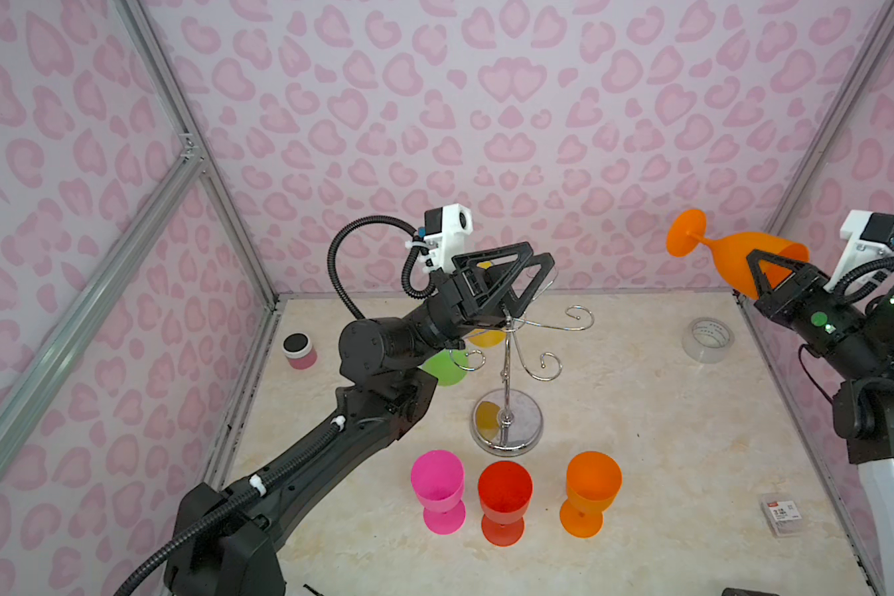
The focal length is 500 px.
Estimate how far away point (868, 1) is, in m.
0.789
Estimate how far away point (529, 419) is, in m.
0.988
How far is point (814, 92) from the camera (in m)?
0.897
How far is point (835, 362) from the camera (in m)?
0.511
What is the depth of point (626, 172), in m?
1.021
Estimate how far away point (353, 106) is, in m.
0.915
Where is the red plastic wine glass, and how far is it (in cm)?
(505, 488), 75.2 cm
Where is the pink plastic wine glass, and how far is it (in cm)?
(438, 478), 79.3 cm
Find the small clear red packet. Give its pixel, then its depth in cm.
(784, 517), 85.3 cm
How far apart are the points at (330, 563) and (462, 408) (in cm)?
36.8
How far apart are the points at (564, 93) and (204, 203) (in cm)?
73.5
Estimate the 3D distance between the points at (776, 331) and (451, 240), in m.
0.950
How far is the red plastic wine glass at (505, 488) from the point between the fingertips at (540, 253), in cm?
39.8
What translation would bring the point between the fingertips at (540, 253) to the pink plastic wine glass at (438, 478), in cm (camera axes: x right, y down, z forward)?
-12.9, 31.2, 28.5
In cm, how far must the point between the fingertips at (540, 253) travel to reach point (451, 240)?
10.3
